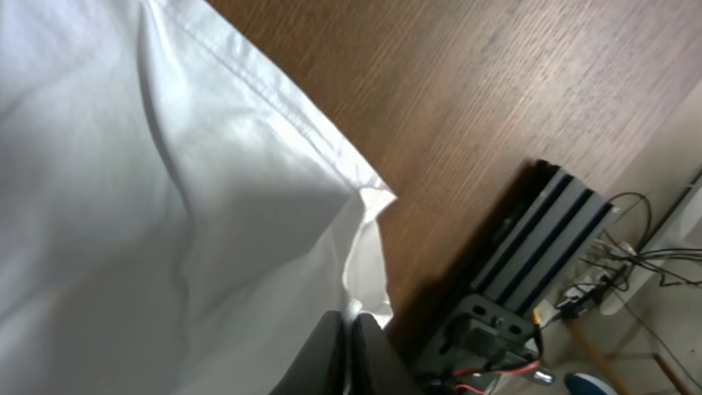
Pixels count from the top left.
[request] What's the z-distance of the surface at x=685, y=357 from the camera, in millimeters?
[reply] I'd estimate 1257 millimeters.
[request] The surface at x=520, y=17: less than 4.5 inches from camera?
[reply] nope
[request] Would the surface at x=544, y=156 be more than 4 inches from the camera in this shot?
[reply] yep
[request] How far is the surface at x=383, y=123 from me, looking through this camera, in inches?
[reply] 9.3 inches, roughly.
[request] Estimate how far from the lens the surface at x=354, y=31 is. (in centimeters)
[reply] I'd say 21.7 centimeters.
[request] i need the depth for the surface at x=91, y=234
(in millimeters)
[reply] 239 millimeters or so.
